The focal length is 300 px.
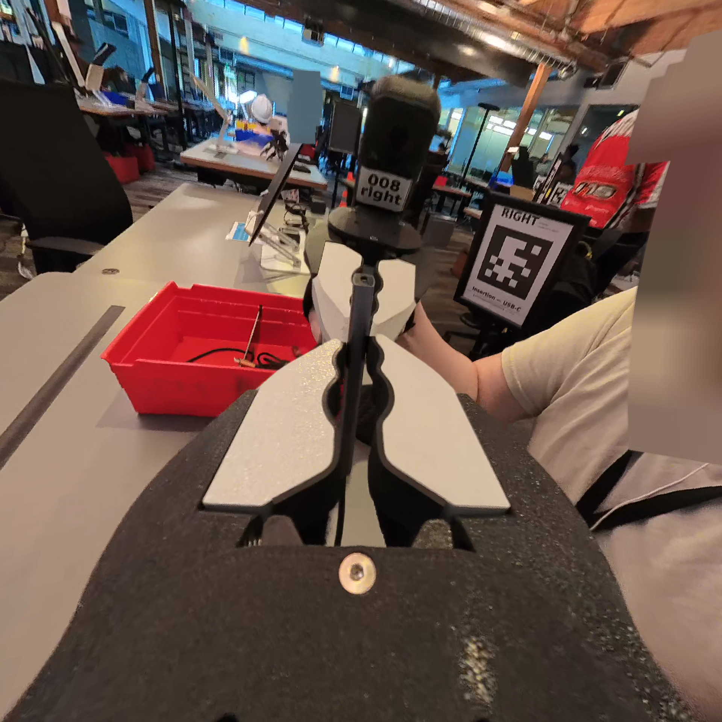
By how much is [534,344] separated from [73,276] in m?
0.88

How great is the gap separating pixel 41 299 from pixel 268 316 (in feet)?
1.36

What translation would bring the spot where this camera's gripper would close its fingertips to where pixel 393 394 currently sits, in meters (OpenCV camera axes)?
(0.011, 0.019, -0.051)

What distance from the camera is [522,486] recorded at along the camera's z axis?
0.222ft

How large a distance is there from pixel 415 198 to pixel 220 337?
1.87m

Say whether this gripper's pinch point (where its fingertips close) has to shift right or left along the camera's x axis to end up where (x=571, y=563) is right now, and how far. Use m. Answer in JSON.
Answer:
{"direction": "right", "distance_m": 0.039}

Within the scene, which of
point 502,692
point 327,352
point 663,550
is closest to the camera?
point 502,692

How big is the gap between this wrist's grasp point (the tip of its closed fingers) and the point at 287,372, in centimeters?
4.9

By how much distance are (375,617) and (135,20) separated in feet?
25.82

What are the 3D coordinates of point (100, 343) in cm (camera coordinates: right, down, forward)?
(-42.3, -2.8, 49.3)

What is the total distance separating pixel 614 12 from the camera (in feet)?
13.95

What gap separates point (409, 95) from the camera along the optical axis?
0.576 ft

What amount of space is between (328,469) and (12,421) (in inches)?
19.70

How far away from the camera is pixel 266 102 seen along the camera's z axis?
10.396 feet

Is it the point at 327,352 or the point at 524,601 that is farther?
the point at 327,352

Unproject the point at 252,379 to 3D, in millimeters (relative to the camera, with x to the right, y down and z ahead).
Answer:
(-136, 24, 377)

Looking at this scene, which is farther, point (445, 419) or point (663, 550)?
point (663, 550)

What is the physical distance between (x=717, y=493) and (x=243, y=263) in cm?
103.7

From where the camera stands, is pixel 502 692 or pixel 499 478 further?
pixel 499 478

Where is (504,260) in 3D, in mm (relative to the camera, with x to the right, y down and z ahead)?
(382, -268, 804)

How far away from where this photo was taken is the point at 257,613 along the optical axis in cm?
4.5

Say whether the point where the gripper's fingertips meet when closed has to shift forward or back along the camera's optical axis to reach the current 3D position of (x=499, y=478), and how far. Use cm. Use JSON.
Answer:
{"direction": "back", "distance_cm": 7.5}

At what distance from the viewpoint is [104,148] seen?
3.61 m

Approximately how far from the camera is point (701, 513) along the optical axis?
0.26 metres

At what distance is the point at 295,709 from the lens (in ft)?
0.12

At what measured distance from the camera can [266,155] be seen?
2029 millimetres

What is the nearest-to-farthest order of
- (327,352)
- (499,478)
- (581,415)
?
(499,478), (327,352), (581,415)
